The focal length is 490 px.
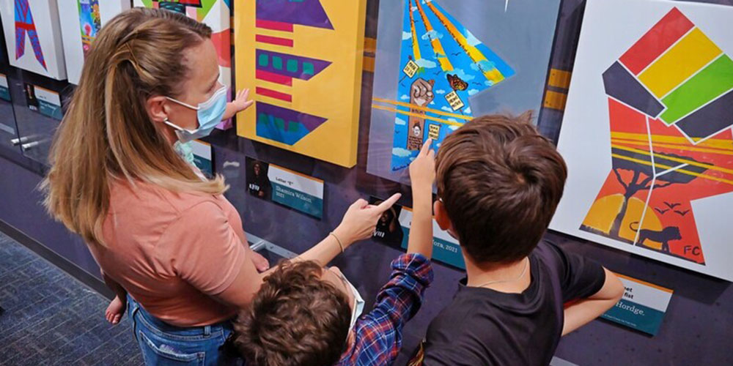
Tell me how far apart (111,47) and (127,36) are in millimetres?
38

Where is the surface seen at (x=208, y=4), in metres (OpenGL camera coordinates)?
(-0.49, 0.55, -1.50)

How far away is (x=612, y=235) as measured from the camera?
1090mm

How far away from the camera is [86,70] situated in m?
0.96

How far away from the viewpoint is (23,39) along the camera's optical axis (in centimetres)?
220

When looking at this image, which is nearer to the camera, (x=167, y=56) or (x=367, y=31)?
(x=167, y=56)

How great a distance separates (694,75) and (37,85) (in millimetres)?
2627

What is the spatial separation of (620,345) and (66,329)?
2495mm

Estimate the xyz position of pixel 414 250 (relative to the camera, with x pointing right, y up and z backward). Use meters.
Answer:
(0.11, -0.15, -1.07)

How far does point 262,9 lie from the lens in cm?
139

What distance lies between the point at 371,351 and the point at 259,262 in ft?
1.41

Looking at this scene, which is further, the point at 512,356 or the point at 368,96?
the point at 368,96

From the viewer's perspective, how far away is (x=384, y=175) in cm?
138

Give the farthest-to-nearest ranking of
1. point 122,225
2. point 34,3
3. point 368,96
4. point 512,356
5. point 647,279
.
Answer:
point 34,3
point 368,96
point 647,279
point 122,225
point 512,356

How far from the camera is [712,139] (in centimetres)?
93

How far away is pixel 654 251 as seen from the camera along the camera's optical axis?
3.46ft

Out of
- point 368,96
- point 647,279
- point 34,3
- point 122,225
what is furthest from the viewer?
point 34,3

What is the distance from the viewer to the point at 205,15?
1522 mm

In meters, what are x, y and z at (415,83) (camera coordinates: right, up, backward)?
(0.12, 0.25, -1.22)

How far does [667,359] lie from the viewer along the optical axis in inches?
46.1

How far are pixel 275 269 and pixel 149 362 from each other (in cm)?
56

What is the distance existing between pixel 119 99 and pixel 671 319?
129cm

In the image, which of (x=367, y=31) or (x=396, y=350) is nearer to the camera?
(x=396, y=350)
